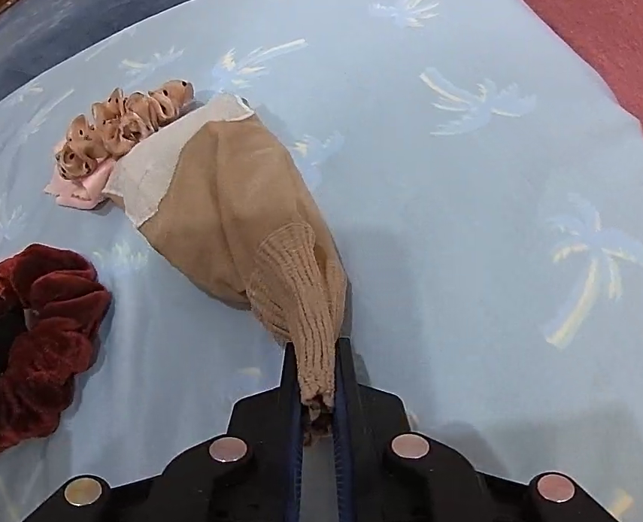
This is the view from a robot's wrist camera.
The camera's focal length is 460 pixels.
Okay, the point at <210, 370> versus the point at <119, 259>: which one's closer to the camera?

the point at <210, 370>

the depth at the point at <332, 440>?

11.9 cm

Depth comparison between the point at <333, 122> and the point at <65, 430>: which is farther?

the point at <333, 122>

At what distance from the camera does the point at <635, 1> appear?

21.5 cm

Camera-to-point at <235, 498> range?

7.0 cm

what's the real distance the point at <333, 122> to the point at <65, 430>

15.8 cm

